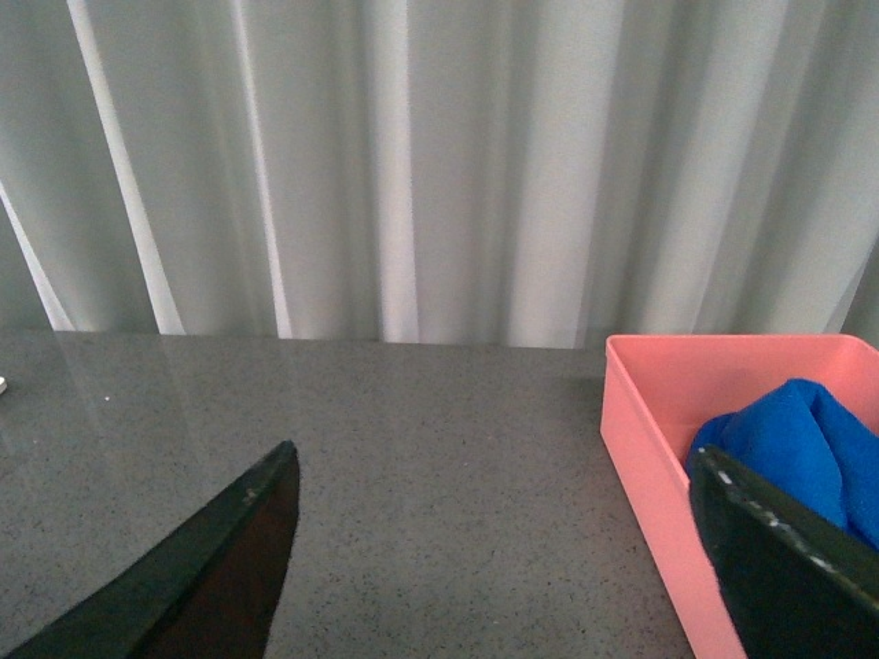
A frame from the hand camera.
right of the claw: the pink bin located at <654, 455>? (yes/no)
Yes
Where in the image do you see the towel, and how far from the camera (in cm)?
<798, 445>, 40.2 cm
